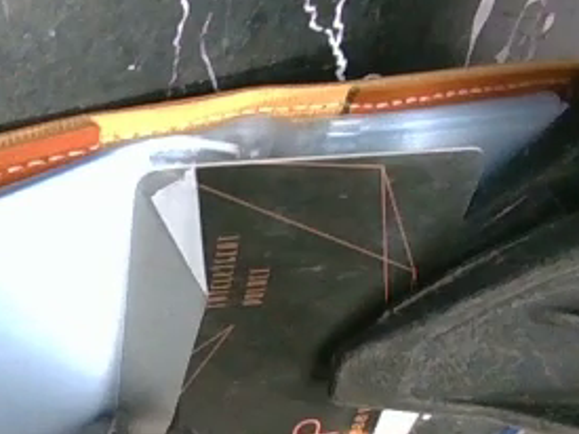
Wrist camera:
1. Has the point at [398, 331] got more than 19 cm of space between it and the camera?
No.
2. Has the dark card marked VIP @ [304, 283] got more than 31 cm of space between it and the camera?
No.
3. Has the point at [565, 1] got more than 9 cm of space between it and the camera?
Yes.
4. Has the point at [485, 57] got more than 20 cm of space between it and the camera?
No.
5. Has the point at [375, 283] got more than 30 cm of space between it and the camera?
No.
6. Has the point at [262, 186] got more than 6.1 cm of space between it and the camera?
Yes.
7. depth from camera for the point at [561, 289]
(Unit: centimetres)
13.7 cm.
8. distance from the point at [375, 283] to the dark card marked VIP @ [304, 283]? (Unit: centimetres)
1.4 cm.
